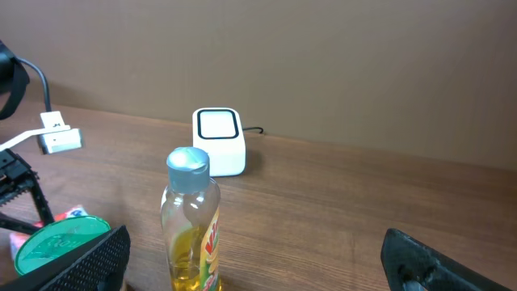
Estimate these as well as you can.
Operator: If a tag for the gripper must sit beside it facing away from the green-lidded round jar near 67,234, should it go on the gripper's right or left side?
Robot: right
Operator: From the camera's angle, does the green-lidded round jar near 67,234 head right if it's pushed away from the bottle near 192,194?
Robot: no
